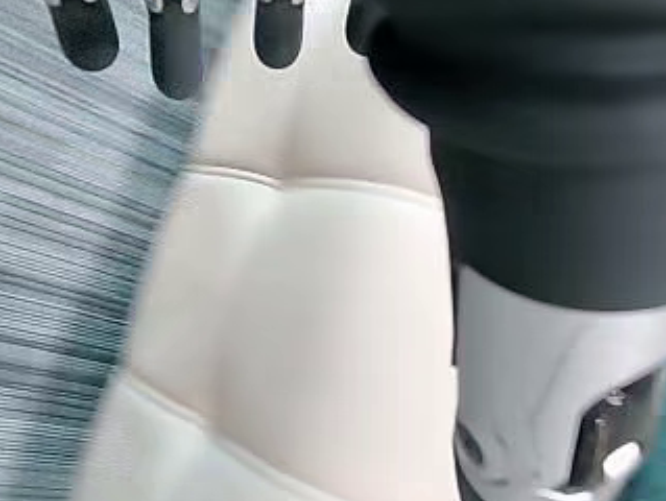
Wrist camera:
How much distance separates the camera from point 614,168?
6.0 cm
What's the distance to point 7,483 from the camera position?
58.9 cm
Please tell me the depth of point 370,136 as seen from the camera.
38.7 cm
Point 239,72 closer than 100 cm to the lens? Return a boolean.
true
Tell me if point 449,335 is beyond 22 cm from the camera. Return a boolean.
true
